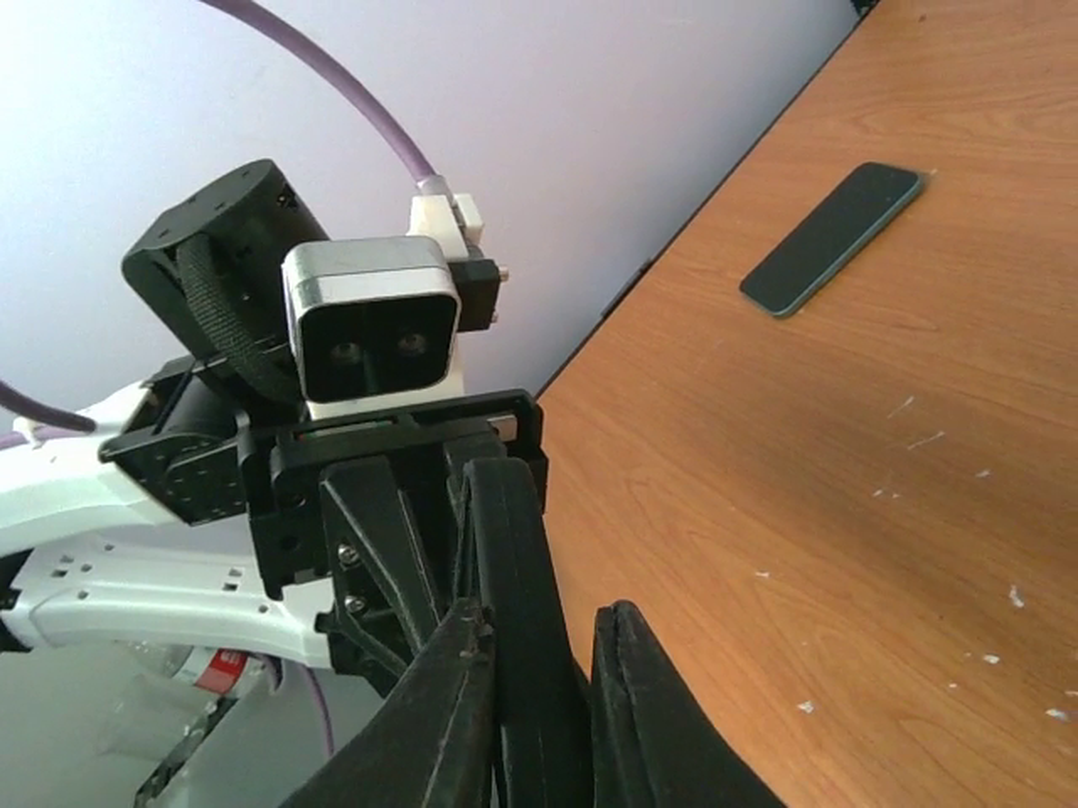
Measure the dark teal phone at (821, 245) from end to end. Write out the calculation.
Physical size ≈ 15.0 cm
Edges: (760, 307), (899, 168)
Size in the image = √((899 - 760)² + (307 - 168)²) = 197 px
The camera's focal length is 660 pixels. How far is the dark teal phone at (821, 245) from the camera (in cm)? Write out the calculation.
Depth = focal length · physical size / size in the image = 660 · 15.0 / 197 = 50.3 cm
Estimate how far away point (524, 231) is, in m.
0.71
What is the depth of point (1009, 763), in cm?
27.6
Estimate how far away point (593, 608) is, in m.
0.48
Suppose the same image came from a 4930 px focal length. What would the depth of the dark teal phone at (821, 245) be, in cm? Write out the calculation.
Depth = focal length · physical size / size in the image = 4930 · 15.0 / 197 = 375.4 cm
